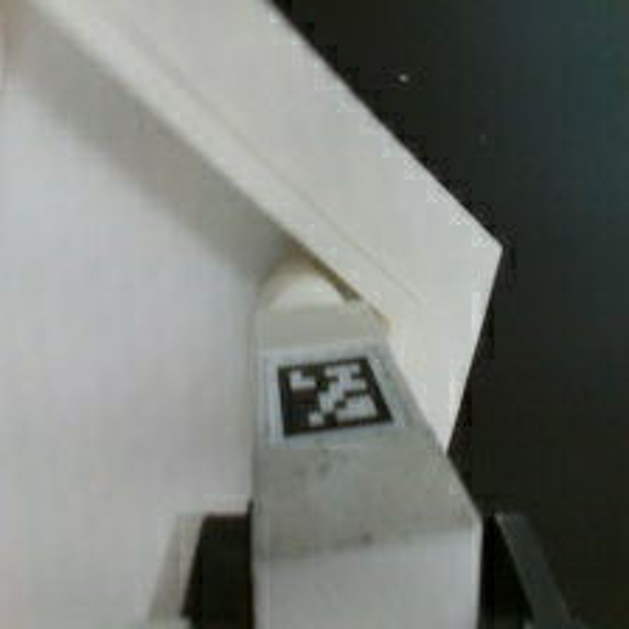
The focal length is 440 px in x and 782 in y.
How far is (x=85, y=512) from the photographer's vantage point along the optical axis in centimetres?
14.6

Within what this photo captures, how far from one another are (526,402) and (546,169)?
0.051m

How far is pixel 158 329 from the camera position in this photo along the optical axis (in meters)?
0.144

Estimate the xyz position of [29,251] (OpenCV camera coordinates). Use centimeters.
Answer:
(-8.8, -1.0, 13.5)

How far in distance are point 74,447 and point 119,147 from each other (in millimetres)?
56

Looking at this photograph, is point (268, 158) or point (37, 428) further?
point (37, 428)

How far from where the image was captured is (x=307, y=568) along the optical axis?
0.061 metres

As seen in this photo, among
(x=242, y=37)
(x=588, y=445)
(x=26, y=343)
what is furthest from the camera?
(x=588, y=445)

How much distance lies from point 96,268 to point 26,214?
0.021m

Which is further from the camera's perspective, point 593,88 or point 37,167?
point 593,88

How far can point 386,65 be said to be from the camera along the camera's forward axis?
6.02 inches

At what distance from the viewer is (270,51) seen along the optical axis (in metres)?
0.117

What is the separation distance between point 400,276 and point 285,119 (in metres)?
0.042

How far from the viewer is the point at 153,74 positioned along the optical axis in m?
0.113

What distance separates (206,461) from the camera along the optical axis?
151 millimetres

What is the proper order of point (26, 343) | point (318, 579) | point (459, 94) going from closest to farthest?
point (318, 579) → point (26, 343) → point (459, 94)

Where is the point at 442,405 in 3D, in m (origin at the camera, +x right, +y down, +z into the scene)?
(0.038, 0.017, 0.136)

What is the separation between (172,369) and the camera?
0.146 m

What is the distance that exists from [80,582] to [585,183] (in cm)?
19.9

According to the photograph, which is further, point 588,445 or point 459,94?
point 588,445

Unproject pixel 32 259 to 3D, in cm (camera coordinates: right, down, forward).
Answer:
(-8.7, -0.9, 13.5)

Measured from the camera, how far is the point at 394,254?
0.129 metres

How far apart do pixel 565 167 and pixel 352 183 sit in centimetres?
9.6
